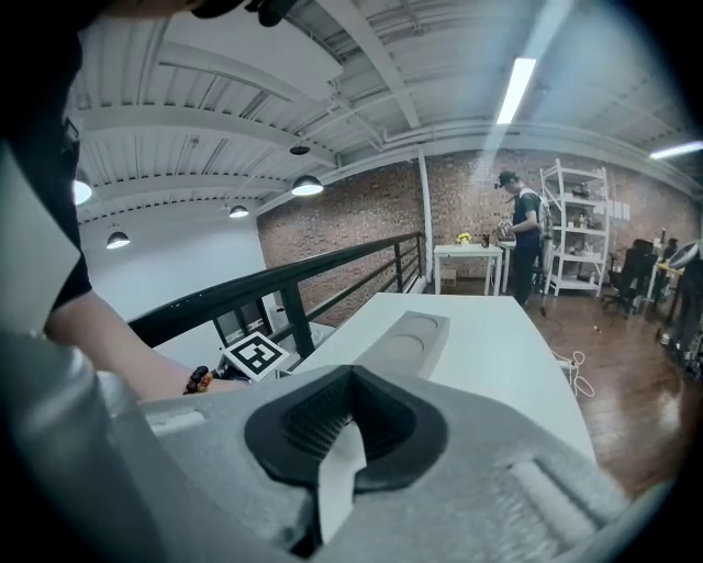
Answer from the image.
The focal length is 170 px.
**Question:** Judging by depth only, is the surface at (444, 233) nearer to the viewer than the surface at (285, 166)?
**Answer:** yes

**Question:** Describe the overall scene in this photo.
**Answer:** A fisheye view shows a gripper in front of a white table in a bright room with brick walls, a wood floor and hanging lamps. In the background, a person in dark clothes stands by a small white table near white shelves. An arm with a beaded bracelet is visible on the left, next to a black railing.

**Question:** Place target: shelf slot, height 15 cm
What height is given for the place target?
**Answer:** 15 cm

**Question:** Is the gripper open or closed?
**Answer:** The gripper looks closed, with its dark fingers brought together.

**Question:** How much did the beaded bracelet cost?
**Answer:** The photo can't show what the bracelet cost.

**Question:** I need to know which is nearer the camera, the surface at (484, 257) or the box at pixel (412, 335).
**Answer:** box at pixel (412, 335)

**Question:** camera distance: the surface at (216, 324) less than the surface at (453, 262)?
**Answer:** no

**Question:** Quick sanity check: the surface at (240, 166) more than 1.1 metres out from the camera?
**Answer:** yes

